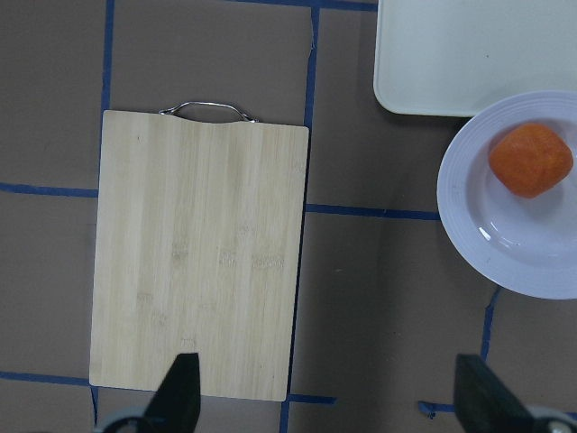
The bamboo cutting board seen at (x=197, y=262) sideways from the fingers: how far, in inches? About 5.0 in to the left.
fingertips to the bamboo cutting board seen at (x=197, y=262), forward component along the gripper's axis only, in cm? Roughly 34.0 cm.
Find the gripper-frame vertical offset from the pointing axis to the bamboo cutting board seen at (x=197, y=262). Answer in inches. Move 1.3 in down.
